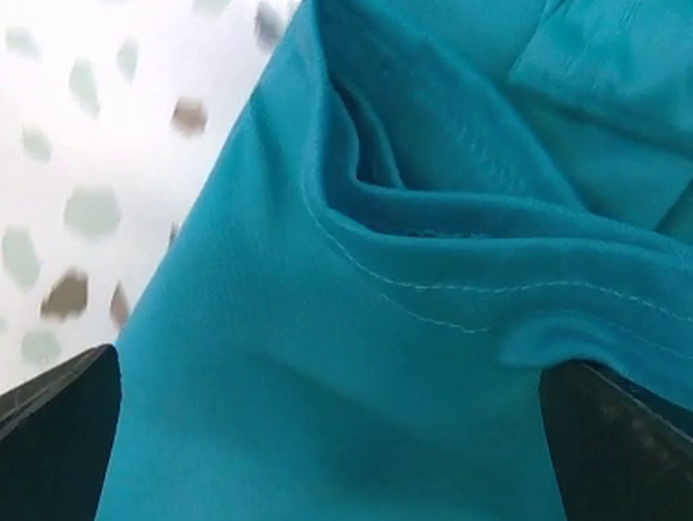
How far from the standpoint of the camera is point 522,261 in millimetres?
139

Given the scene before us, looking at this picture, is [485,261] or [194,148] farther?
[194,148]

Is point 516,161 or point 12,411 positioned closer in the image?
point 12,411

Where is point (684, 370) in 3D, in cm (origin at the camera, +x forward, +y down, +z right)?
(13.8, 2.1, 6.4)

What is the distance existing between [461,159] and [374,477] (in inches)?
2.96

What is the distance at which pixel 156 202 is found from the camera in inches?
7.87

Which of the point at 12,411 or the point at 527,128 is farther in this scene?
the point at 527,128

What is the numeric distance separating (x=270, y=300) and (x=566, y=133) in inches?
2.87

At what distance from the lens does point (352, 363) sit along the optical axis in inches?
6.36

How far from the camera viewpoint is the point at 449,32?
15.7cm

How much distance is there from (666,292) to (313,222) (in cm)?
7.2

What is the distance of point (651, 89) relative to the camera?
142 millimetres

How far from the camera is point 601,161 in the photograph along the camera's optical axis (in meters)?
0.15

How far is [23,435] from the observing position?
102mm

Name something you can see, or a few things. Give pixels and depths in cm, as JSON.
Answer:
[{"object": "teal t-shirt", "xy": [340, 436], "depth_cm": 16.9}]

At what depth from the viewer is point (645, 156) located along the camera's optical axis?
0.482 feet

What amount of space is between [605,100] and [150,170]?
4.65 inches

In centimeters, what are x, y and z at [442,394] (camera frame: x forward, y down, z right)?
(15.7, 2.9, 2.1)
